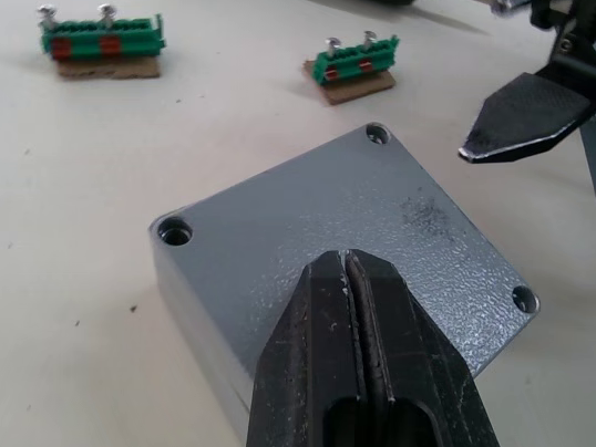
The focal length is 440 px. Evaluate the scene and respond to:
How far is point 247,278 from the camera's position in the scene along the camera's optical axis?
0.099 meters

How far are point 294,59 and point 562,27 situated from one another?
11.7 cm

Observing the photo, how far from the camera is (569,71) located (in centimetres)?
15.3

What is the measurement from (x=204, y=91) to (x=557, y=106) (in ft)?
0.456

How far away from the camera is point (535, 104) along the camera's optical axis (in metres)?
0.144

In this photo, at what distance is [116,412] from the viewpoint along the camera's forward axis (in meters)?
0.124

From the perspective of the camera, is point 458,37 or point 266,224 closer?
point 266,224

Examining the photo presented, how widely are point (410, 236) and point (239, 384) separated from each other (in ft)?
0.189

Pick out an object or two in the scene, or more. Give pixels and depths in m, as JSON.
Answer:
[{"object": "lid", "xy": [350, 237], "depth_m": 0.112}]

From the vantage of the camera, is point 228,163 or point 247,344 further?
point 228,163

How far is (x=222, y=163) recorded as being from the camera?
0.177 m

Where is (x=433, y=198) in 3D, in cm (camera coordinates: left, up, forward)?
(-3.9, 0.7, 12.4)

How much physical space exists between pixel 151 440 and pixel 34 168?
10.2 centimetres

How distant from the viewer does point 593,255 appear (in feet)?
0.678

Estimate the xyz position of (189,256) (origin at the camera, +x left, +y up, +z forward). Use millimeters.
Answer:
(24, -7, 99)

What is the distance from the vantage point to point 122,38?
0.596 feet

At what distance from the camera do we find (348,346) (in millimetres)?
64

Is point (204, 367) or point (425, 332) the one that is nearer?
point (425, 332)
